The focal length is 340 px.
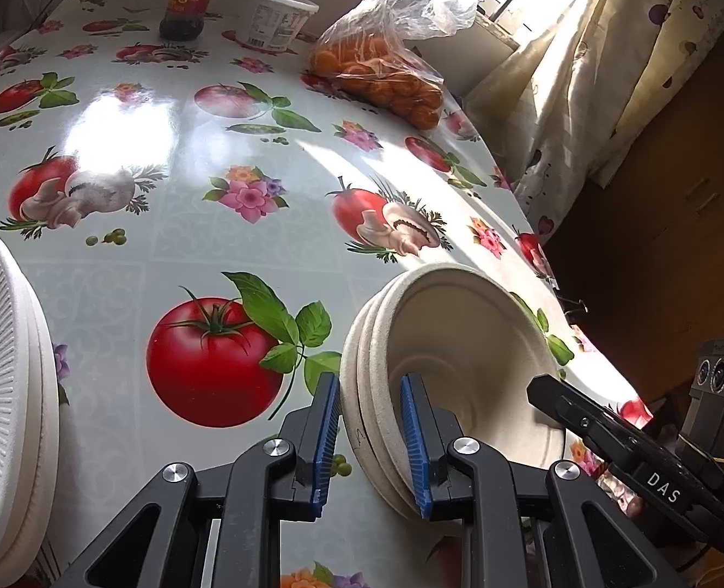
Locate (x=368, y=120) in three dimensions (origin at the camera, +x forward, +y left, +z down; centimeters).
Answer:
(37.2, -0.7, -21.4)

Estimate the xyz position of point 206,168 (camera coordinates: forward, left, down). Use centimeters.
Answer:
(21.0, 11.2, -9.0)

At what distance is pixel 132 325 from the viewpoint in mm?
136

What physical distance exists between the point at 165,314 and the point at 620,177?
1126mm

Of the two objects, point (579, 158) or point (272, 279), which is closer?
point (272, 279)

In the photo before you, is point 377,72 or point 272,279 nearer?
point 272,279

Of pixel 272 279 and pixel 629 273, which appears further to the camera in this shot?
pixel 629 273

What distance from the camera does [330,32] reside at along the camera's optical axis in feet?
1.111

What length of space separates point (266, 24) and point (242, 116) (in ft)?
0.733

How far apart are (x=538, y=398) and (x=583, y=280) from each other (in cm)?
91.8

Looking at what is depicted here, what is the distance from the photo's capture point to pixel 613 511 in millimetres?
45

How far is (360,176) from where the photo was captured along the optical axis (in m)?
0.291

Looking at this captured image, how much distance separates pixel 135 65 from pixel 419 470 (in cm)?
42.9

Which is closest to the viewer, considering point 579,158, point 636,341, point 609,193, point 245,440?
point 245,440

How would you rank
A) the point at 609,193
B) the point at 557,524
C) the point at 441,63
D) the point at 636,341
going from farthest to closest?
1. the point at 609,193
2. the point at 636,341
3. the point at 441,63
4. the point at 557,524

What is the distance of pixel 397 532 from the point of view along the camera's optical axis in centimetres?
13.9

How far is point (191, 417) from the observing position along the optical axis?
0.130m

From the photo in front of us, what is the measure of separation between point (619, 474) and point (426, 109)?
461 mm

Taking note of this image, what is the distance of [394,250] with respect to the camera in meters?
0.255

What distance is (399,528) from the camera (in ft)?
0.462

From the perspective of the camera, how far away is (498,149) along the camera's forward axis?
2.333ft

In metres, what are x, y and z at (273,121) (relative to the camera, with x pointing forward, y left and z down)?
(0.281, 0.085, -0.165)

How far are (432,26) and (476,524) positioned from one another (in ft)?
1.465
